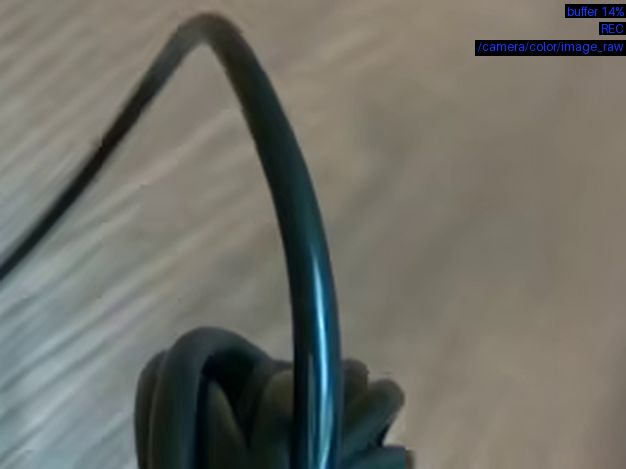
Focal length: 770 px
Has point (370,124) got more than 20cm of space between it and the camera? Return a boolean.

true

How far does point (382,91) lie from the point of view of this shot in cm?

roughly 43.3cm

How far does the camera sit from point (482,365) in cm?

roughly 39.3cm

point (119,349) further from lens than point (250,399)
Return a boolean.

true

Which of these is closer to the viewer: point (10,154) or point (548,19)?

point (10,154)

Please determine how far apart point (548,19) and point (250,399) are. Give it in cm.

roughly 49.8cm

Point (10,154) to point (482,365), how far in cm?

roughly 24.6cm

